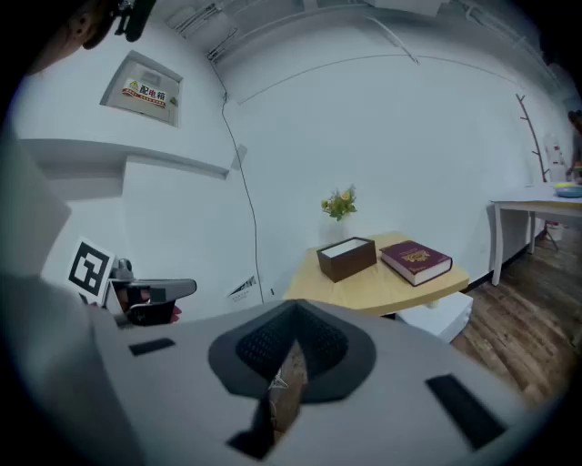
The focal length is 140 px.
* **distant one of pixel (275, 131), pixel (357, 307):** Pixel (275, 131).
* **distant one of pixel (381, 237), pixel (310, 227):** Pixel (310, 227).
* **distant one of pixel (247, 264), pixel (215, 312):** Pixel (247, 264).
